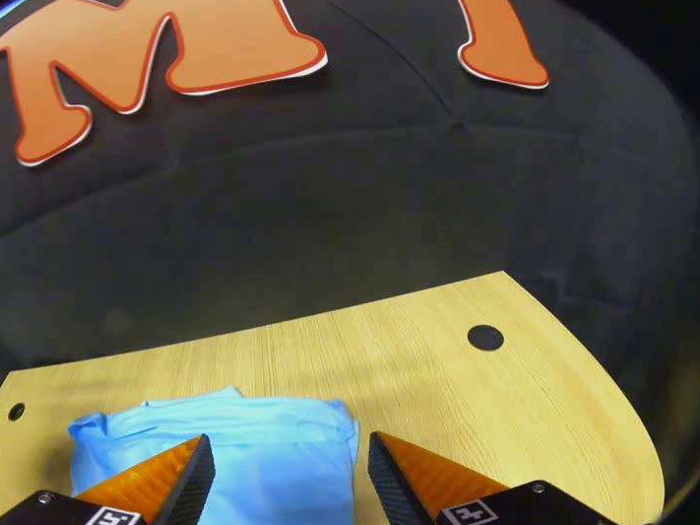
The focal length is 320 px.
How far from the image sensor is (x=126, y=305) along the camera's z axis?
0.360 m

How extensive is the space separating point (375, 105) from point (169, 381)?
474 millimetres

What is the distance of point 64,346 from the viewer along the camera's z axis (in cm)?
36.4

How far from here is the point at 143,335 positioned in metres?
0.403

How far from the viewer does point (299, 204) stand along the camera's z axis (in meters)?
0.347

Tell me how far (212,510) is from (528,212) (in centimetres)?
60.4

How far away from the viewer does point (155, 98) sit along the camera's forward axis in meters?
0.220

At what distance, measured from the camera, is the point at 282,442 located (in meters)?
0.270

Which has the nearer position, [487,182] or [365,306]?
[487,182]

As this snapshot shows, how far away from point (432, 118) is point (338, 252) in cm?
22.5

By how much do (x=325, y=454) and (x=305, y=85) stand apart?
0.410 metres

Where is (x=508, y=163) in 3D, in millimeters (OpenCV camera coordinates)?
(222, -158, 374)

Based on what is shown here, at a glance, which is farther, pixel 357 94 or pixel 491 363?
pixel 491 363

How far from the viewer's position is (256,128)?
0.907 feet

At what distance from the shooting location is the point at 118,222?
0.287m

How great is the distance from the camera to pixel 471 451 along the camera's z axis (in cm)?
25.3

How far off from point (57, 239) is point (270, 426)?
0.371 m

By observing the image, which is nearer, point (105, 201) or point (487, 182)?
point (105, 201)

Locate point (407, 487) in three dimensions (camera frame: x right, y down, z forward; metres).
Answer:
(0.026, 0.087, 0.084)

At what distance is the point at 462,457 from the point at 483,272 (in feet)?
1.171

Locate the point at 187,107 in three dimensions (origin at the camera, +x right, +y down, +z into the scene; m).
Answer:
(-0.140, -0.176, 0.239)
